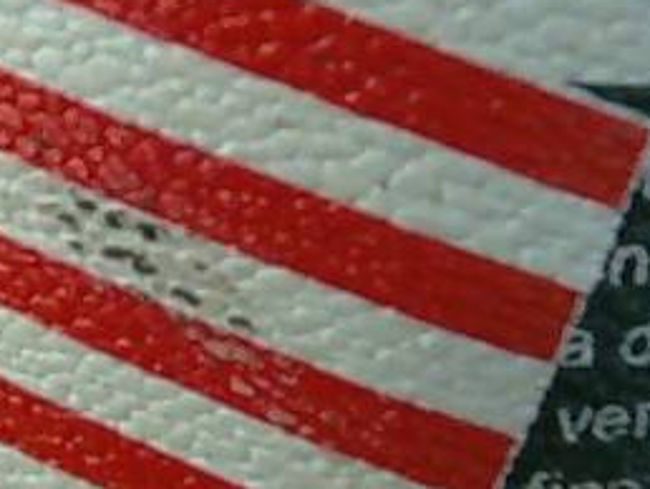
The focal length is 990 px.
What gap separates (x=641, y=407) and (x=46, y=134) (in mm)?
36

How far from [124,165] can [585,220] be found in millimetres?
24

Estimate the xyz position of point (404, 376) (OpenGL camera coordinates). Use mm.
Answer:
(4, -7, -54)

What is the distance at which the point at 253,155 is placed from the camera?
51 millimetres

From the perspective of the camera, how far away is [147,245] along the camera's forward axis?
52 millimetres

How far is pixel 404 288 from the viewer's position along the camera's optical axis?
0.175 feet

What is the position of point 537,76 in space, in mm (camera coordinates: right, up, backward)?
(11, 8, -52)

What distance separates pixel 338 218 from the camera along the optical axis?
52 millimetres

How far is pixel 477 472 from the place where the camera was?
56 millimetres

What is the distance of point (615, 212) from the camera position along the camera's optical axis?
0.177ft

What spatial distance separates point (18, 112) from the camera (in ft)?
0.166

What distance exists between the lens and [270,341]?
53mm

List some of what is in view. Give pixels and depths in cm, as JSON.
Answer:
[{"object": "red-striped tube", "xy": [185, 200], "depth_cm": 5.2}]

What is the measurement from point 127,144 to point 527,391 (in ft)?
0.083
